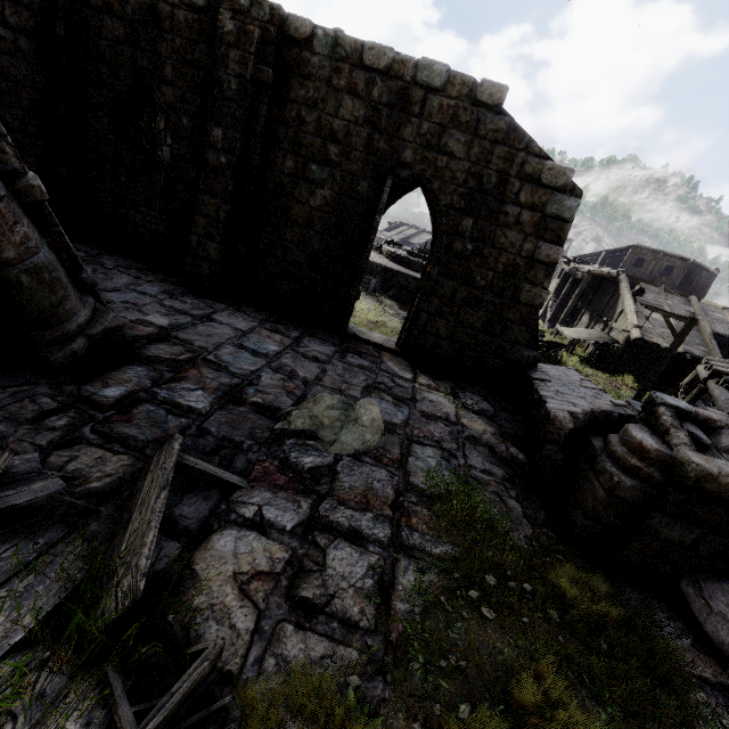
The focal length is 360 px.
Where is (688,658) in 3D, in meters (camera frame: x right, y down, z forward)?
(3.50, 3.18, 3.93)

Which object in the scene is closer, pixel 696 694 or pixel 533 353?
pixel 696 694

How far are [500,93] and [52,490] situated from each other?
9.17 metres

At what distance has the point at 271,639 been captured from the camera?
2924mm

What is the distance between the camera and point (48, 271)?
170 inches

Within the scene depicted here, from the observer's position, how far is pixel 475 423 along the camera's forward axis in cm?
734

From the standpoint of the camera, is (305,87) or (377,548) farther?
(305,87)

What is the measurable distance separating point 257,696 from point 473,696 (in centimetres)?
169

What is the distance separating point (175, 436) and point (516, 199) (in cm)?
781

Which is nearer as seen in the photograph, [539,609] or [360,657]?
[360,657]

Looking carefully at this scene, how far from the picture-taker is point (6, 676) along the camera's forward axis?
6.44ft

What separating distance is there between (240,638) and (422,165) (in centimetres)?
846

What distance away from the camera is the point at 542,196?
766cm

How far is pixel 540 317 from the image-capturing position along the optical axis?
3191cm

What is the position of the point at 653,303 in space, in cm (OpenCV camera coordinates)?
(1911, -403, 2412)

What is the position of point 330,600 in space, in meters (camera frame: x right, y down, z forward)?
(-0.31, 2.16, 3.33)

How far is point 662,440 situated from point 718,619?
2.03m

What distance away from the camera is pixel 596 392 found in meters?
6.95

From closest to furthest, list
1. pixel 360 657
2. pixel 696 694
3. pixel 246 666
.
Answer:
1. pixel 246 666
2. pixel 360 657
3. pixel 696 694

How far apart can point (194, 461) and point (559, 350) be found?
21090mm

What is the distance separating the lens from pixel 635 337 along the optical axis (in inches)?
850

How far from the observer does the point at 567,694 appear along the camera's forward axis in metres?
2.93

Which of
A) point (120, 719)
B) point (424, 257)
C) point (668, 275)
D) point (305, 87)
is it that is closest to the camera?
point (120, 719)
